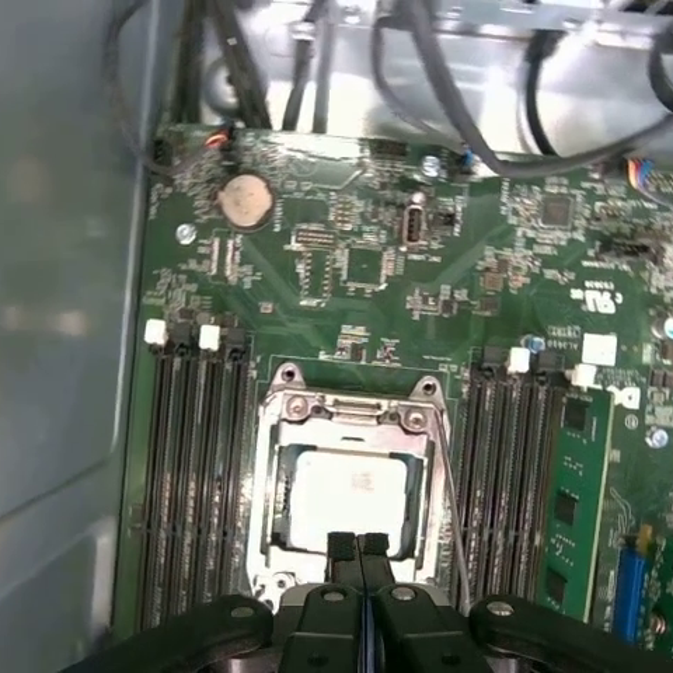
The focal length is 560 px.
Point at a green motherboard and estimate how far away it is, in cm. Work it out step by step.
Pixel: (561, 307)
Edges: (446, 150), (446, 588)
Size in pixels = 588 - 150 = 438 px
True size ≈ 17.4 cm
Distance from the camera = focal length · true size / size in pixels = 560 · 17.4 / 438 = 22.2 cm
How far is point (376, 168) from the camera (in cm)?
22.1
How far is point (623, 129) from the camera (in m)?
0.232
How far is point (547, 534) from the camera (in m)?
0.212
